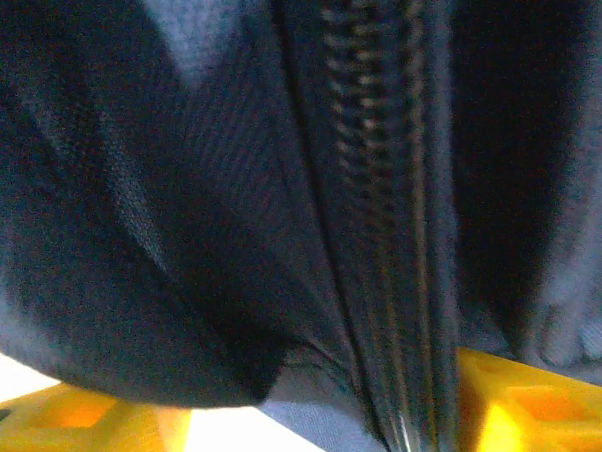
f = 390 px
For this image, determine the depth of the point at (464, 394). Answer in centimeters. about 7.3 cm
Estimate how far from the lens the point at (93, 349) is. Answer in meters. about 0.064 m
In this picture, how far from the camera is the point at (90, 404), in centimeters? about 7.2 cm
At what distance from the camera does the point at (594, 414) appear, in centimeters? about 6.0 cm
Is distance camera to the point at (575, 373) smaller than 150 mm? yes
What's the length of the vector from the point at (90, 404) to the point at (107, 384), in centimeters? about 1.1 cm
